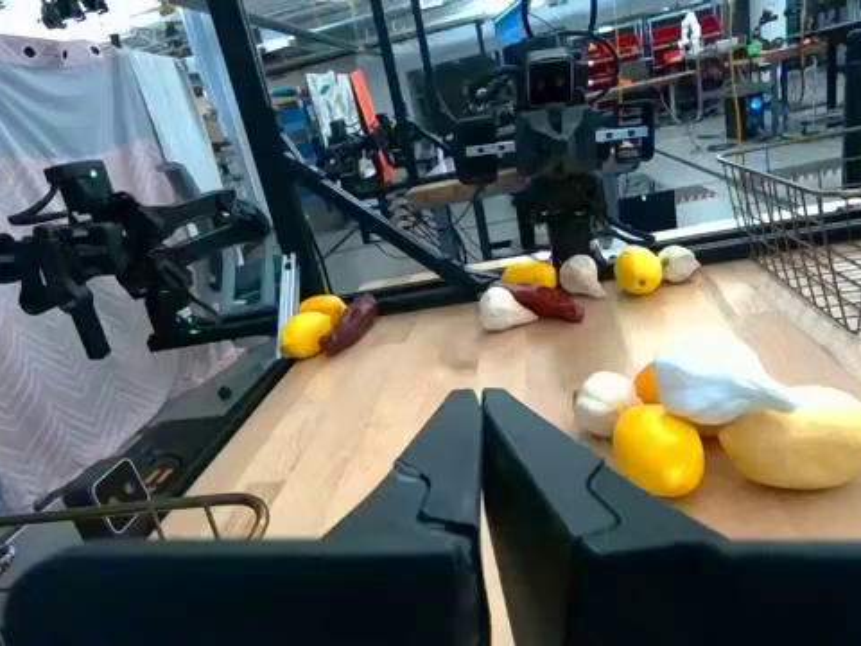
- For the whitish garlic bulb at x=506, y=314 to end up at the yellow lemon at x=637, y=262, does it shift right or left?
= right
- From what you can see, is the yellow lemon too wide to fit between fingers opened to 0.038 m?
= yes
